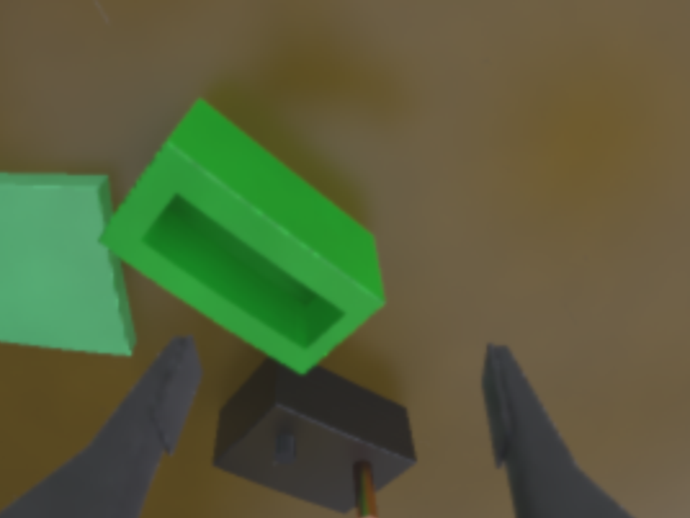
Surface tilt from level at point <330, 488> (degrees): 0
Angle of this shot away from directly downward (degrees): 33
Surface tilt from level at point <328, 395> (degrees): 90
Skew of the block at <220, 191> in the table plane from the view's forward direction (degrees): 44
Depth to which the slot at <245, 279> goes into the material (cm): 2.2
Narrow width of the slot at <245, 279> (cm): 1.8
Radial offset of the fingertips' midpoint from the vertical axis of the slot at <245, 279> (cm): 2.4
